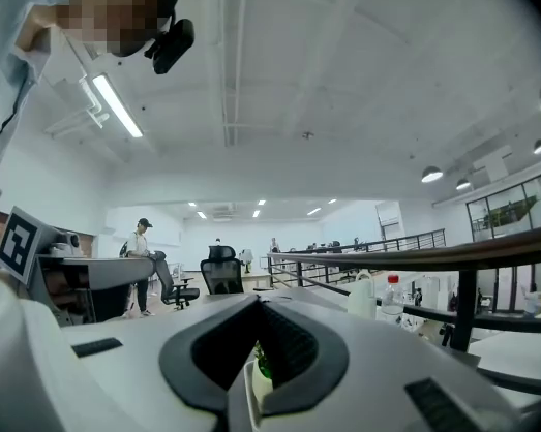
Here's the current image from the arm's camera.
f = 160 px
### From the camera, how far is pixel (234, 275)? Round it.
159 centimetres

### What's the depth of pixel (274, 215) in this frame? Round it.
513 centimetres

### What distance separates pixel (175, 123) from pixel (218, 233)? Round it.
337 centimetres

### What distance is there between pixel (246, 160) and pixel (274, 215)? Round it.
225 centimetres

